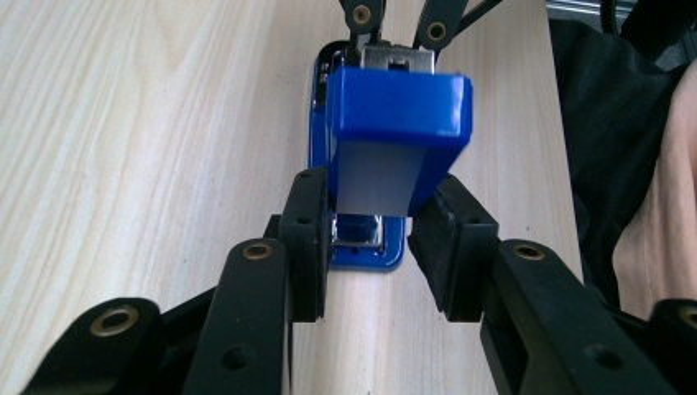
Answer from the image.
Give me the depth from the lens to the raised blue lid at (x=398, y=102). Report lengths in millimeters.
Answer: 65
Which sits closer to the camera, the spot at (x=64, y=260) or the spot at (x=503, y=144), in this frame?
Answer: spot at (x=64, y=260)
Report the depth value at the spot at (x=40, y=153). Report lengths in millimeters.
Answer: 194
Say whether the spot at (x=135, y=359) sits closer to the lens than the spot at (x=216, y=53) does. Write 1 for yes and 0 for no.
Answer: 1
